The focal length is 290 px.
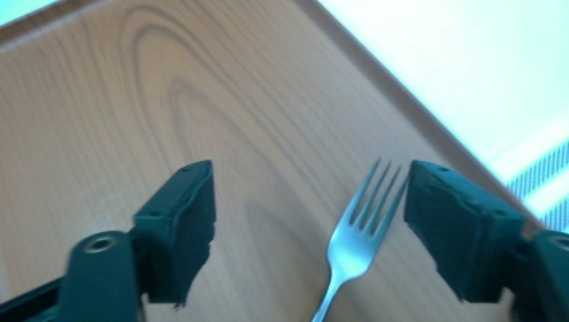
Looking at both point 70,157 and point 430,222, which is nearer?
point 430,222

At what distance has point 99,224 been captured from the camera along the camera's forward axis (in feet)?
0.561

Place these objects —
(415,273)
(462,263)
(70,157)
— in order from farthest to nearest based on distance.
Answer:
(70,157) > (415,273) > (462,263)

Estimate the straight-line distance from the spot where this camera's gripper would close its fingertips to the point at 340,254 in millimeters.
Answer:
65

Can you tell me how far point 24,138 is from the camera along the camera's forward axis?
19.7 cm

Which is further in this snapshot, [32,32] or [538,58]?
[32,32]

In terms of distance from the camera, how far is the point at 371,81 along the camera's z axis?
195 millimetres

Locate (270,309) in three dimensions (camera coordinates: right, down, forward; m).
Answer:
(-0.007, 0.076, 0.148)

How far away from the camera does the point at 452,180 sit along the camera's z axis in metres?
0.082

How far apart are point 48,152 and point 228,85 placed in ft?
0.418

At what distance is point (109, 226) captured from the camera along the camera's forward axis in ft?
0.559

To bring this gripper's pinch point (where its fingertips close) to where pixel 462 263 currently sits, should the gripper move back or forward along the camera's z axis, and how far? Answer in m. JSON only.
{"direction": "back", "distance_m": 0.039}

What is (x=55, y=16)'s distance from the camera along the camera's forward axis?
0.785 ft

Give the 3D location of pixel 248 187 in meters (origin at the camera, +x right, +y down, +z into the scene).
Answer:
(-0.021, 0.016, 0.174)

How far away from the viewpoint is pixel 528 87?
187 millimetres

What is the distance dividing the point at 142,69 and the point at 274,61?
9.8 centimetres

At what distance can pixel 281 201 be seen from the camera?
16.9 cm

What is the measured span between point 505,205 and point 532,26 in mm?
213

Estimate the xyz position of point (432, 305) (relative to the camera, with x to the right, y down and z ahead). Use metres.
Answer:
(0.074, 0.072, 0.143)

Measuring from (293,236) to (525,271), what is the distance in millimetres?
111

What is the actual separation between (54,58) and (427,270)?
0.972ft

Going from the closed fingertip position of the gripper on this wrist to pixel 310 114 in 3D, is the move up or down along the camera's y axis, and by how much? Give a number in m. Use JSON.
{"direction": "up", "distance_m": 0.037}

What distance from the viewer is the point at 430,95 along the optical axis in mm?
190

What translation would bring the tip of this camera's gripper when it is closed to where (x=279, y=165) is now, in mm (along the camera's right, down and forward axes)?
(-11, -4, 66)

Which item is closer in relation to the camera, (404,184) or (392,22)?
(404,184)

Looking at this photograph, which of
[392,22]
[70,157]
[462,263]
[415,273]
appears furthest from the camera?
[392,22]
